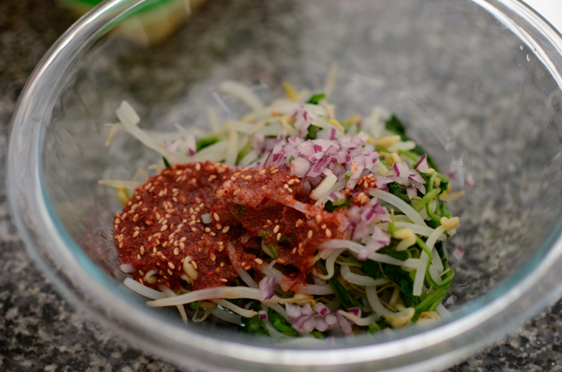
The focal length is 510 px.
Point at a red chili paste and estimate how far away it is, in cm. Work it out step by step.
Location: (228, 231)
Edge pixels: (115, 230), (342, 220)
Apparent span = sqrt((342 - 115)**2 + (230 - 220)**2) = 227 px
Physical span ~ 9.0 cm
Distance = focal length * physical span / apparent span = 510 * 9.0 / 227 = 20.2 cm
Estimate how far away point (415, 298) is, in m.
0.194
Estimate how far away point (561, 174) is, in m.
0.194
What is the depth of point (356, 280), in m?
0.195
